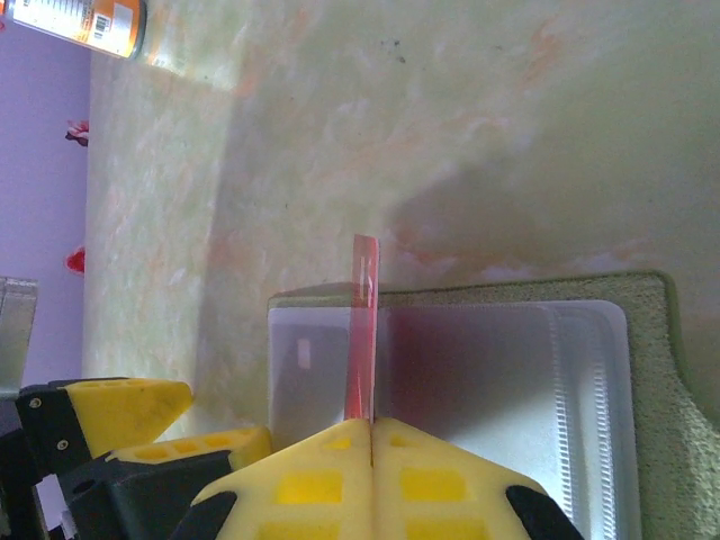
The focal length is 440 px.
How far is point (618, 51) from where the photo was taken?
0.318 feet

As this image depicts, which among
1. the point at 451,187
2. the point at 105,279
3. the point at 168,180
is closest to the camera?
the point at 451,187

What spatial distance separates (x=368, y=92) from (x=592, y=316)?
0.352 ft

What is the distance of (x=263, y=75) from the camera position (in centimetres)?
21.4

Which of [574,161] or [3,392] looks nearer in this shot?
[574,161]

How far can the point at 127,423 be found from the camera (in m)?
0.236

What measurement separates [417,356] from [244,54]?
18.8 centimetres

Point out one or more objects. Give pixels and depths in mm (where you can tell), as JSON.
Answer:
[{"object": "red credit card", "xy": [363, 326]}, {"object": "open card holder", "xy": [495, 360], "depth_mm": 114}]

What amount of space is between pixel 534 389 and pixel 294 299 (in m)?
0.103

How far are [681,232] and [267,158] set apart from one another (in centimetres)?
17.0

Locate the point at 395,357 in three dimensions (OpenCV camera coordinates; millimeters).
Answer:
(10, 27, 140)

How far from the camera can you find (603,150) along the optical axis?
9.8 cm

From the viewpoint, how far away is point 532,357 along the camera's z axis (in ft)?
0.352

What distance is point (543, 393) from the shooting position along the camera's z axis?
0.105 meters

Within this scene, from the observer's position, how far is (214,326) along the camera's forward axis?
243 mm

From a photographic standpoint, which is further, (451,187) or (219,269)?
(219,269)

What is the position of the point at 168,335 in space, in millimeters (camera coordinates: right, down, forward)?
(-132, 44, 296)

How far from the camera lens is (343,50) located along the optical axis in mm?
168
